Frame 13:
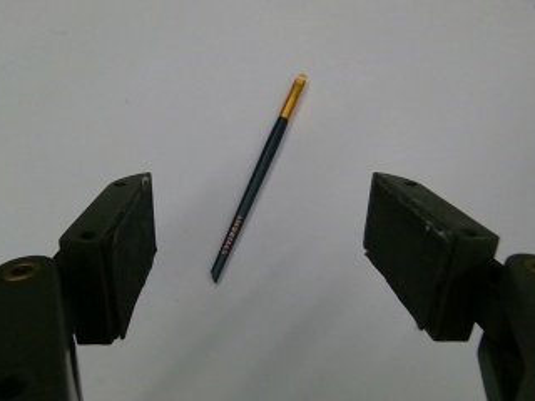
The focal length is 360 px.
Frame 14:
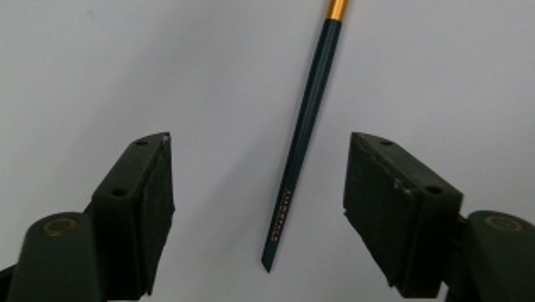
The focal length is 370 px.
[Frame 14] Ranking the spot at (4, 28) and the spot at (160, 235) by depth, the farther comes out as the spot at (4, 28).
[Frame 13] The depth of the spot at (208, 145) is 23 centimetres.
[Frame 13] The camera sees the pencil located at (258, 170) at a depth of 22 centimetres.
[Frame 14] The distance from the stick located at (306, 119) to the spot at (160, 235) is 9 centimetres.
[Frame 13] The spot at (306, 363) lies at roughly 18 centimetres from the camera.
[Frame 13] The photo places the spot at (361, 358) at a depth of 18 centimetres.
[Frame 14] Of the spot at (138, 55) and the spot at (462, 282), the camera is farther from the spot at (138, 55).
